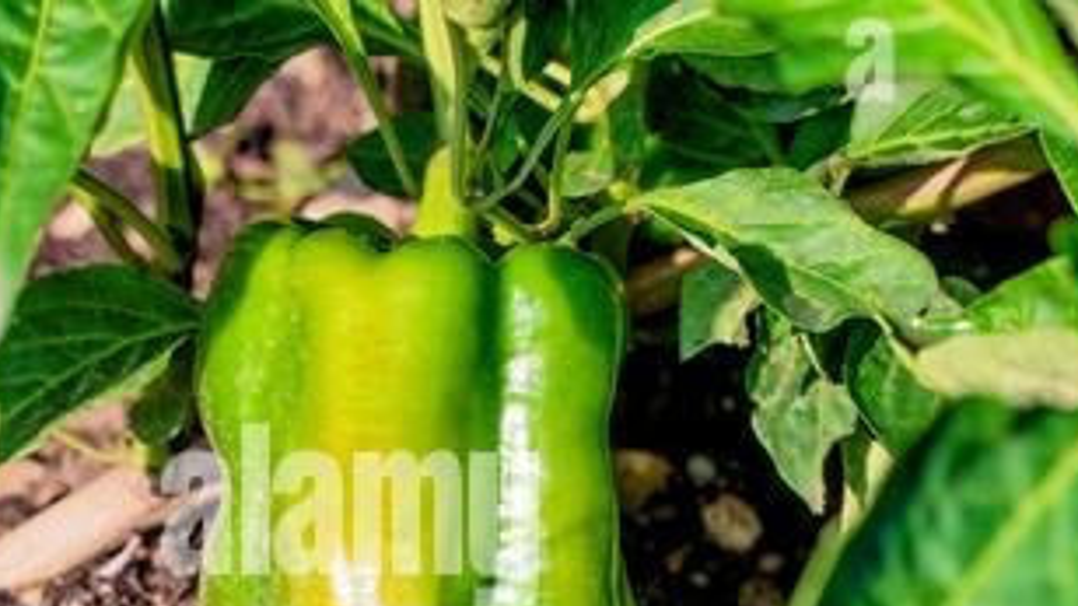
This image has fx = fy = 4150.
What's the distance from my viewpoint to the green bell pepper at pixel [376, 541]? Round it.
0.74 m
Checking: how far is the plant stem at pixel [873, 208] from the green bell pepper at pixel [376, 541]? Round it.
0.15 m
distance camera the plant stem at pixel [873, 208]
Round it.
0.83 m
